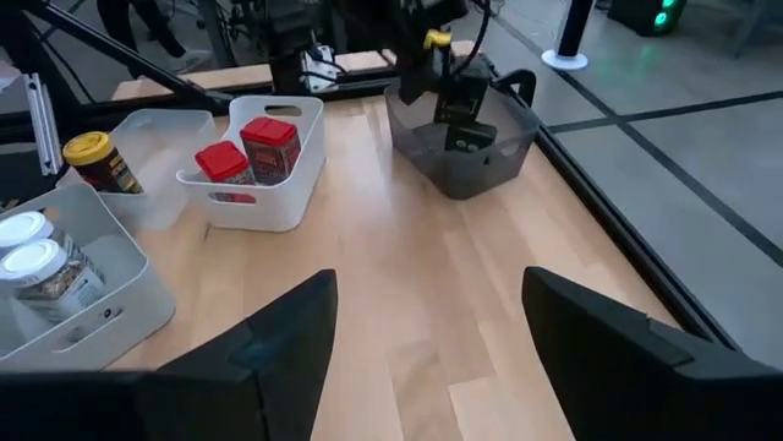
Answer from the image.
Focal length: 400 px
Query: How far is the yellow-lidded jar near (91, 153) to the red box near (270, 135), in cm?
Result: 20.1
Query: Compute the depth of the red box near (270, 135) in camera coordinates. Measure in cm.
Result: 49.7
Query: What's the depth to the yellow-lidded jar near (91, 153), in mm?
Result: 450
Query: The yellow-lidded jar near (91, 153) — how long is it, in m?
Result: 0.074
